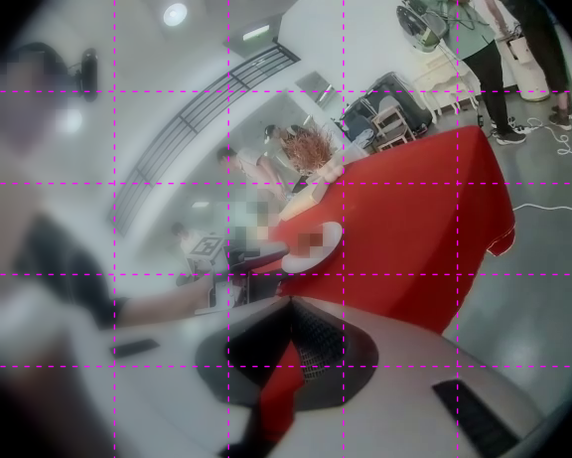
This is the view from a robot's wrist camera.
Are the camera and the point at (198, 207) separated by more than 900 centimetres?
nope

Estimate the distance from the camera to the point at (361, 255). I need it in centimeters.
about 20.4 centimetres

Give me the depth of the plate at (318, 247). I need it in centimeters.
about 29.6 centimetres

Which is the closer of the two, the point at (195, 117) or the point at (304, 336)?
the point at (304, 336)

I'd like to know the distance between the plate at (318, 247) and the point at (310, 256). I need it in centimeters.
about 2.4 centimetres

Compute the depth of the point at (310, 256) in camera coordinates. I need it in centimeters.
about 29.7 centimetres

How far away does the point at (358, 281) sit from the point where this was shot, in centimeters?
about 17.5 centimetres

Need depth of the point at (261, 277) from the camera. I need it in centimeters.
about 27.7 centimetres

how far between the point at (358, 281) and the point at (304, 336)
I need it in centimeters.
about 11.8 centimetres

